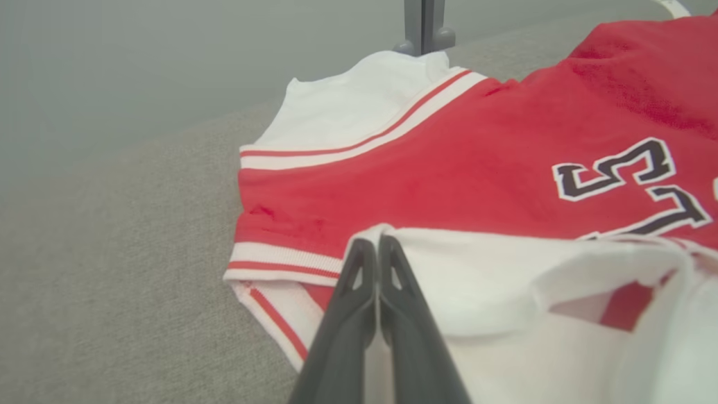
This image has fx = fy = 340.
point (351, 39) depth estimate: 52.6 cm.
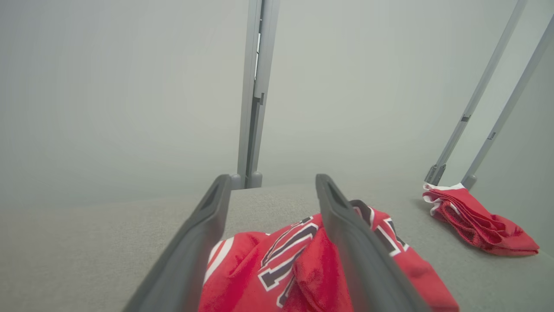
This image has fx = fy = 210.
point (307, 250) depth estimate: 15.6 cm.
